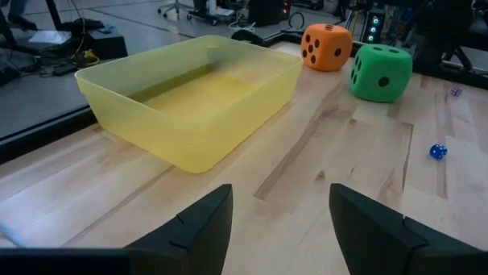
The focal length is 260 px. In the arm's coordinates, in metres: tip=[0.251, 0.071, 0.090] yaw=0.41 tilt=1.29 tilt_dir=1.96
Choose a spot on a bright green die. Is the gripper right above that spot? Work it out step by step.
Bright green die: at (382, 67)
Going straight down, the gripper lands: below the image
Gap right in the image: about 0.186 m
Gap up in the image: about 0.333 m
Image right, in the arm's axes = (cos(yaw), sin(yaw)) = (cos(0.41), sin(0.41)) = (0.917, 0.399)
Image up, in the arm's axes = (-sin(yaw), cos(yaw)) = (-0.399, 0.917)
Move = gap right * image right + gap up * image up = 0.186 * (0.917, 0.399) + 0.333 * (-0.399, 0.917) = (0.038, 0.380) m
New position = tip + move = (0.251, 0.071) + (0.038, 0.380) = (0.289, 0.451) m
Distance to move = sqrt(0.038^2 + 0.380^2) = 0.382 m
Lined up (within 0.02 m)? 0.382 >= 0.02, so no
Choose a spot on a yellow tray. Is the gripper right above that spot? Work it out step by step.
Yellow tray: at (183, 97)
Going straight down, the gripper lands: below the image
Gap right in the image: about -0.122 m
Gap up in the image: about 0.293 m
Image right, in the arm's axes = (cos(yaw), sin(yaw)) = (cos(0.41), sin(0.41)) = (0.917, 0.399)
Image up, in the arm's axes = (-sin(yaw), cos(yaw)) = (-0.399, 0.917)
Move = gap right * image right + gap up * image up = -0.122 * (0.917, 0.399) + 0.293 * (-0.399, 0.917) = (-0.229, 0.220) m
New position = tip + move = (0.251, 0.071) + (-0.229, 0.220) = (0.022, 0.291) m
Distance to move = sqrt((-0.229)^2 + 0.220^2) = 0.318 m
Lined up (within 0.02 m)? 0.318 >= 0.02, so no
